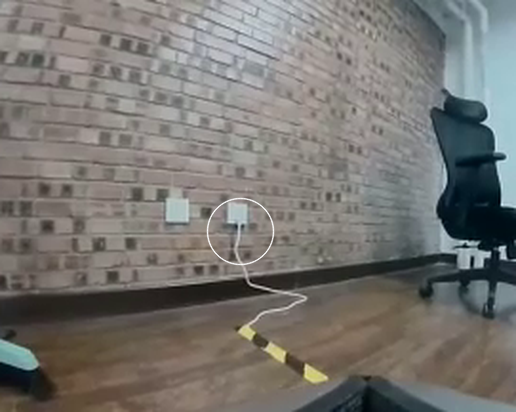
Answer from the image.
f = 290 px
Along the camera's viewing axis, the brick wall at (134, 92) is 1.09 m out.
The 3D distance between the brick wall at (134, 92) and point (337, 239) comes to 1.22 m.
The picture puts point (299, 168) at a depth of 1.46 m.
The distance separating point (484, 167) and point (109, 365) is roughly 1.85 m.
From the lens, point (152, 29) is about 1.11 m away.
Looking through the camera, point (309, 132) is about 1.49 m away.
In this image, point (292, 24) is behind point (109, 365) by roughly 0.75 m.
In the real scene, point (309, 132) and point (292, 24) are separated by 0.60 m, point to point.
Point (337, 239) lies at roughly 1.59 m from the camera.
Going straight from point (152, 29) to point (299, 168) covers 0.90 m.
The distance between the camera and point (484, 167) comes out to 1.26 m.
